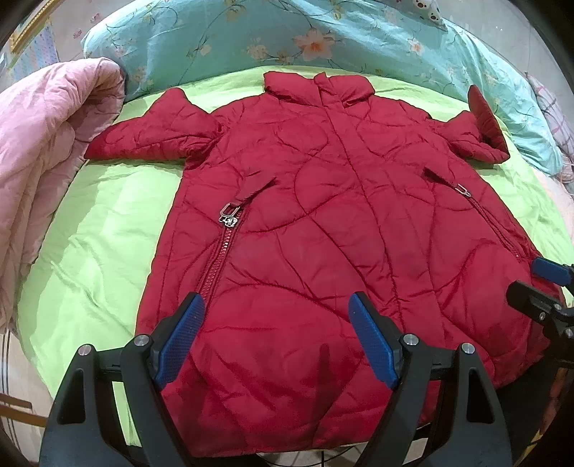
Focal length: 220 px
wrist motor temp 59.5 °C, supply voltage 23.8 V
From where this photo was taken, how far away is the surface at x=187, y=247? 20.8 centimeters.
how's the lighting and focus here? It's bright and evenly lit, with the scene in sharp focus.
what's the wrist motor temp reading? The wrist motor is at 59.5 °C.
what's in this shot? A dark red quilted jacket is spread out on a pale green sheet, with black and blue gripper parts reaching in from the bottom and right.
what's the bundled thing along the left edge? pink quilted bedding
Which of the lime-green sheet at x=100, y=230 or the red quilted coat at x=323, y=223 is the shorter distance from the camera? The closer one is the red quilted coat.
